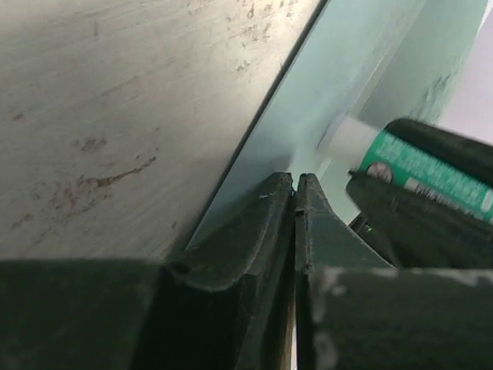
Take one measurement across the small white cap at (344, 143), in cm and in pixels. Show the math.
Real size ≈ 1.7 cm
Edge pixels: (335, 161), (358, 120)
Apparent size = √((358 − 335)² + (161 − 120)²) = 47 px
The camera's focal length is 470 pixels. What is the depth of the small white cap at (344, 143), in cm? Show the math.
Depth = focal length × real size ÷ apparent size = 470 × 1.7 ÷ 47 = 17.0 cm
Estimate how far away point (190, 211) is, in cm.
10.7
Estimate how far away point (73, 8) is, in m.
0.05
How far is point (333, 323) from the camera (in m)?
0.03
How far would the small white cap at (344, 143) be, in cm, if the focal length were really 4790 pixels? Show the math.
Depth = focal length × real size ÷ apparent size = 4790 × 1.7 ÷ 47 = 173.3 cm
